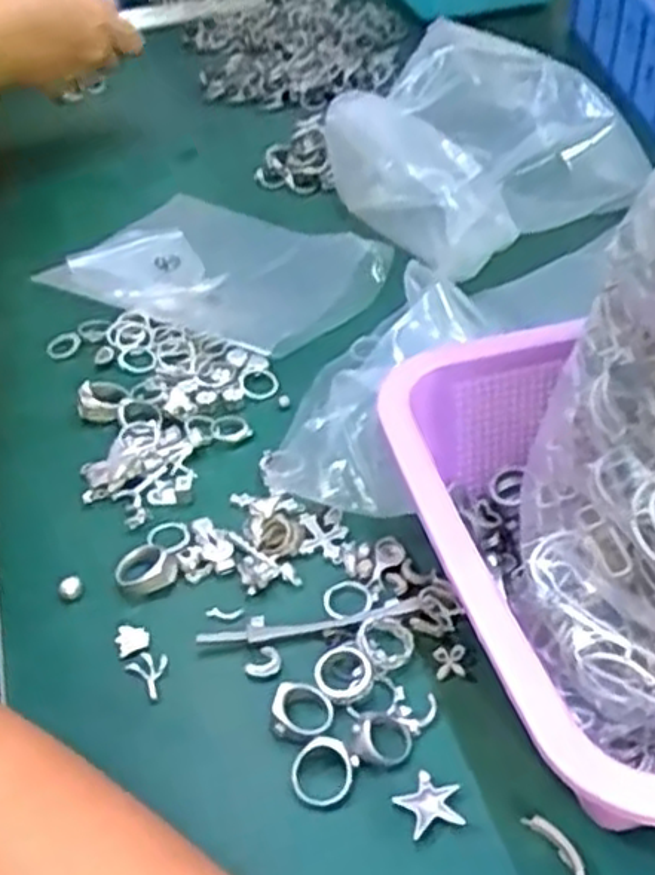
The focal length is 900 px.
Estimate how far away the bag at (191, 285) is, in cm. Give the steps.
Endpoints: (34, 280), (393, 251)
Real span ≈ 23.8 cm
Span in the image = √((393 − 34)² + (280 − 251)²) = 360 px
Depth = focal length × real span / span in the image = 900 × 23.8 / 360 = 59.5 cm
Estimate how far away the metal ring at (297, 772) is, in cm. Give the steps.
Endpoints: (323, 736), (323, 810)
Real span ≈ 2.8 cm
Span in the image = 810 − 736 = 74 px
Depth = focal length × real span / span in the image = 900 × 2.8 / 74 = 34.1 cm
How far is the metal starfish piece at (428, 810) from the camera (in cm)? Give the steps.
Endpoints: (393, 806), (459, 785)
Real span ≈ 2.5 cm
Span in the image = √((459 − 393)² + (806 − 785)²) = 69 px
Depth = focal length × real span / span in the image = 900 × 2.5 / 69 = 32.6 cm
